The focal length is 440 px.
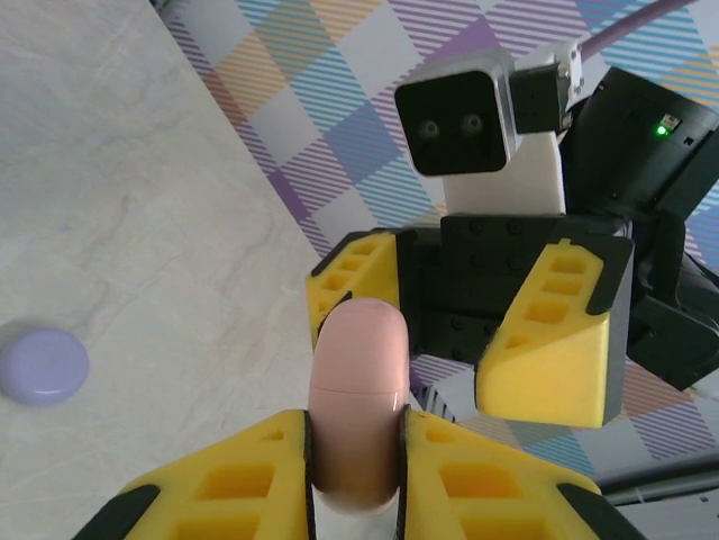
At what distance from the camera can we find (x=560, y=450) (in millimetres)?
735

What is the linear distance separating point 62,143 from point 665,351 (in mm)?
466

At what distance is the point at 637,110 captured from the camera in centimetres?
20.0

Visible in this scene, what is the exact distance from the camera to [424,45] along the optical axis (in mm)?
573

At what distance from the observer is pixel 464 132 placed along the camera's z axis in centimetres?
16.6

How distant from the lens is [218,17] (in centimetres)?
63.7

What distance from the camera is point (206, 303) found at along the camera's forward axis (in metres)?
0.427

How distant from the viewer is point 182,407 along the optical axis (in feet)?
1.171

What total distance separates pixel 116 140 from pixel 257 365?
26.1cm

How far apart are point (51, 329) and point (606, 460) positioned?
798mm

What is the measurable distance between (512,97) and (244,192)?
17.79 inches

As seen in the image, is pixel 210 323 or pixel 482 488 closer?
pixel 482 488

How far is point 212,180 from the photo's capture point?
0.520 metres

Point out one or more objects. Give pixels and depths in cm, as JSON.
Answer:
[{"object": "pink charging case", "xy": [358, 381], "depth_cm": 8.5}]

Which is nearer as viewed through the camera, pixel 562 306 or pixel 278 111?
pixel 562 306

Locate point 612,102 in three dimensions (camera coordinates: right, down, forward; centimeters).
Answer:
(12.3, -8.0, 20.7)

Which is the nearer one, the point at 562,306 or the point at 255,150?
the point at 562,306

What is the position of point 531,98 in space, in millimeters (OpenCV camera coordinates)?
(63, -61, 154)
